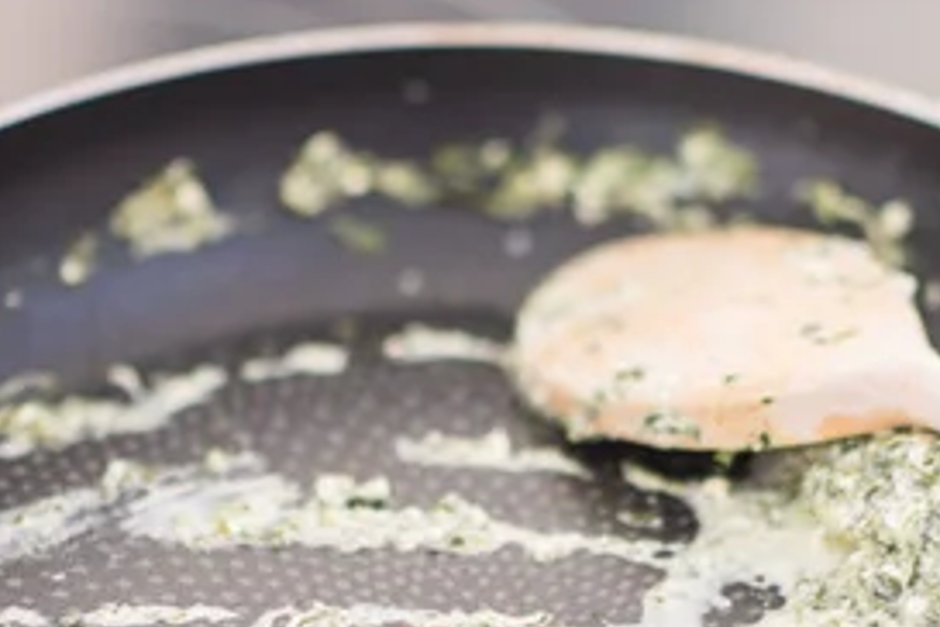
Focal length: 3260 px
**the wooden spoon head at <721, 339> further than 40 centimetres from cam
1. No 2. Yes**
2. Yes

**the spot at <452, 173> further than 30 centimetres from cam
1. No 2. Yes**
2. Yes

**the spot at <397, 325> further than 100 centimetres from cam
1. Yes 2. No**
2. No

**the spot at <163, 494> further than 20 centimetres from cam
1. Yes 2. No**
1. Yes

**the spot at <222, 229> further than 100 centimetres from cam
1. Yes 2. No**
2. No

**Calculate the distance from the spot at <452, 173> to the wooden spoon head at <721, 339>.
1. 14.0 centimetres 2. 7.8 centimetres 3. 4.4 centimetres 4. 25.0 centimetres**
2. 7.8 centimetres

